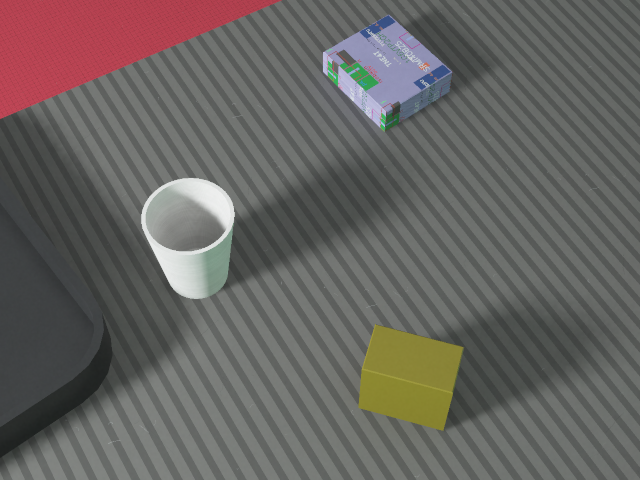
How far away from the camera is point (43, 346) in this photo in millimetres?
822

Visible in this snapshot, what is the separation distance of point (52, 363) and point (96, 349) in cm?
5.6

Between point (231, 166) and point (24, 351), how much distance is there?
0.233 m

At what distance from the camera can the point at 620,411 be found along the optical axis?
798 millimetres

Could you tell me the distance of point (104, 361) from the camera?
798 millimetres

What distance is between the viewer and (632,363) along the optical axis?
820 millimetres

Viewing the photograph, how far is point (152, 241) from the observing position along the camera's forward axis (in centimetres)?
78.0

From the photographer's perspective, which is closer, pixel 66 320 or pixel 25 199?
pixel 66 320

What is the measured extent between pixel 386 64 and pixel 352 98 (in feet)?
0.139

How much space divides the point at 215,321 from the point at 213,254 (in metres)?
0.073

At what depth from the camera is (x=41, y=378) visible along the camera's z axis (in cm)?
80.7

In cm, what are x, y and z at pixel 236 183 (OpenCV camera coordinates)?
(-7.1, -4.8, 90.9)

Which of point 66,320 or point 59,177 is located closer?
point 66,320

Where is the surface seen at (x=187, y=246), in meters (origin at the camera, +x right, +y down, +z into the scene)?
(-0.107, 0.005, 0.865)

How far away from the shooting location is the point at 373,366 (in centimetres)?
74.3

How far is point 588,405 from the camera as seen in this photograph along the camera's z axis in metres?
0.801
